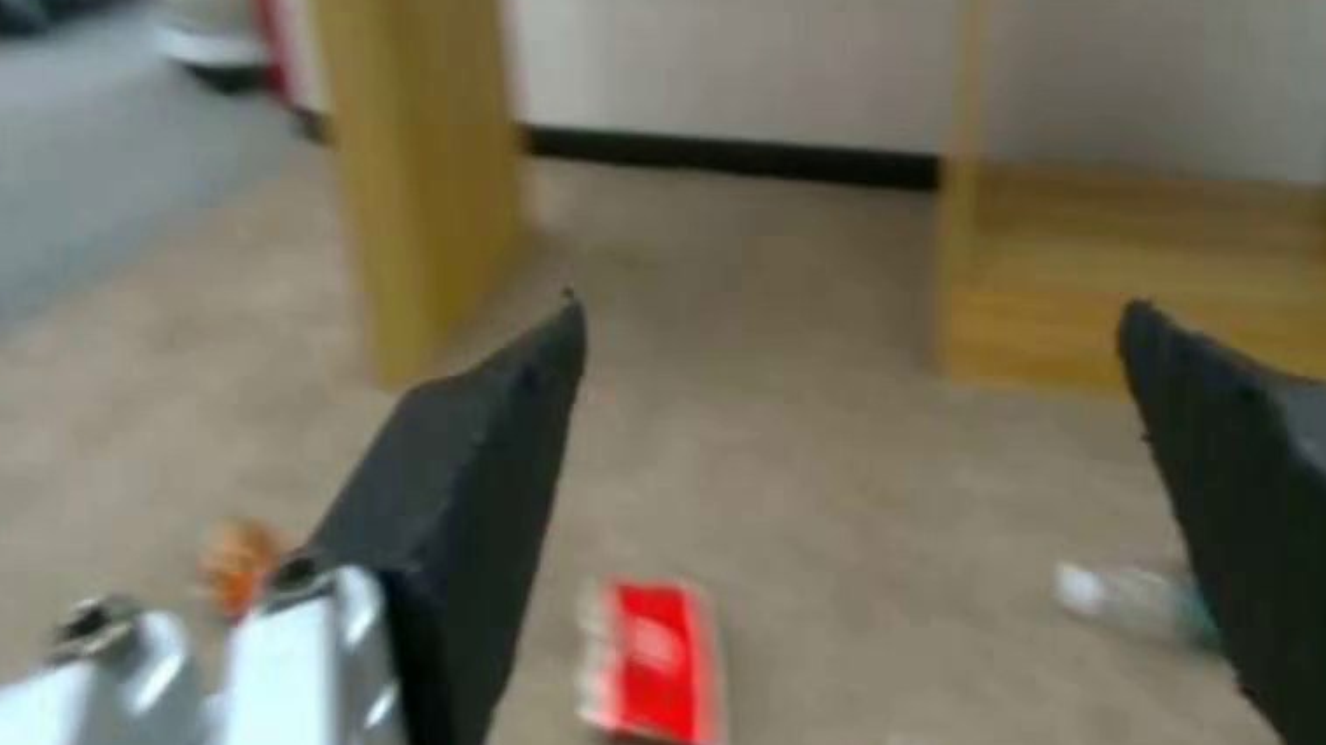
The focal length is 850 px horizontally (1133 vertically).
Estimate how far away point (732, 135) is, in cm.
148.0
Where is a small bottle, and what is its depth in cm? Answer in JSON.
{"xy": [1132, 595], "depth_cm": 73.3}
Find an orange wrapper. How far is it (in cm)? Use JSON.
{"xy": [240, 555], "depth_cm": 75.3}
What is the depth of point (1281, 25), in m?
1.274
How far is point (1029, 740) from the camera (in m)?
0.670
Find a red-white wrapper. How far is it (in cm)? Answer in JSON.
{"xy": [655, 646], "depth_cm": 69.0}
